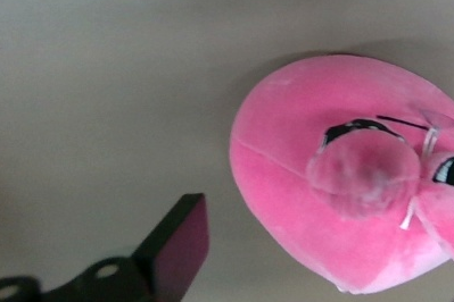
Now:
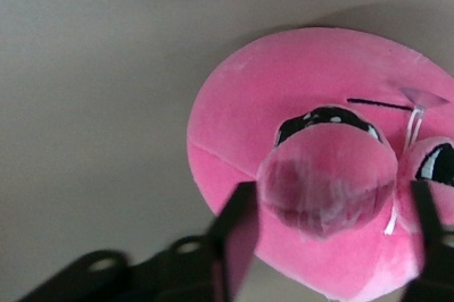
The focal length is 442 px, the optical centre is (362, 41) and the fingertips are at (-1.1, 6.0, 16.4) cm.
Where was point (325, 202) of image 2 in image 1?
[367, 187]
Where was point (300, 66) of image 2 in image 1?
[337, 85]
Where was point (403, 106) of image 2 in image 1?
[421, 125]
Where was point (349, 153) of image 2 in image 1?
[387, 152]
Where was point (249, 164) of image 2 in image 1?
[292, 162]
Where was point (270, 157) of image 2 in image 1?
[320, 152]
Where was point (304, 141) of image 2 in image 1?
[350, 141]
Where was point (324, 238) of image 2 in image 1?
[363, 217]
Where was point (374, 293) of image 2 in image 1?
[386, 283]
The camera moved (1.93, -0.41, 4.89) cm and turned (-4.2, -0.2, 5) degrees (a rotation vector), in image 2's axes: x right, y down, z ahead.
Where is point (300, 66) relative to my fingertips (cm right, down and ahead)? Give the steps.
Match in image 1: (337, 85)
Lens distortion: small
With the camera's turn undone = (337, 85) rotated by (4.2, 0.2, -5) degrees = (341, 54)
Disparity in x = 341 - 300 = 41 px
Pixels from centre = 341 - 362 = -21 px
Depth = (focal length · move right - pixels from centre · move ahead) / disparity = (442 · 1.93 - (-21) · 4.89) / 41 = (853.06 - (-102.69)) / 41 = 955.75 / 41 = 23.3 cm
Right of the camera = (x - centre x) · depth / focal length = (300 - 362) · 23.3 / 442 = -3.3 cm
Down from the camera = (y - centre y) · depth / focal length = (66 - 41) · 23.3 / 442 = 1.3 cm
From the fingertips = (right, down, depth) - fingertips = (-3.3, 1.3, 23.3) - (-1.1, 6.0, 16.4) = (-2.2, -4.7, 6.9) cm
Would the fingertips close on that exact spot? no
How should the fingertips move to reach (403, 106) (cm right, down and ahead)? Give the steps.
Match in image 1: (421, 125)
Lens distortion: small
With the camera's turn undone = (421, 125) rotated by (4.2, 0.2, -5) degrees = (428, 86)
Disparity in x = 428 - 403 = 25 px
Pixels from centre = 428 - 362 = 66 px
Depth = (focal length · move right - pixels from centre · move ahead) / disparity = (442 · 1.93 - 66 · 4.89) / 25 = (853.06 - 322.74) / 25 = 530.32 / 25 = 21.2 cm
Right of the camera = (x - centre x) · depth / focal length = (403 - 362) · 21.2 / 442 = 2.0 cm
Down from the camera = (y - centre y) · depth / focal length = (106 - 41) · 21.2 / 442 = 3.1 cm
From the fingertips = (right, down, depth) - fingertips = (2.0, 3.1, 21.2) - (-1.1, 6.0, 16.4) = (3.1, -2.9, 4.8) cm
Would the fingertips close on that exact spot? no
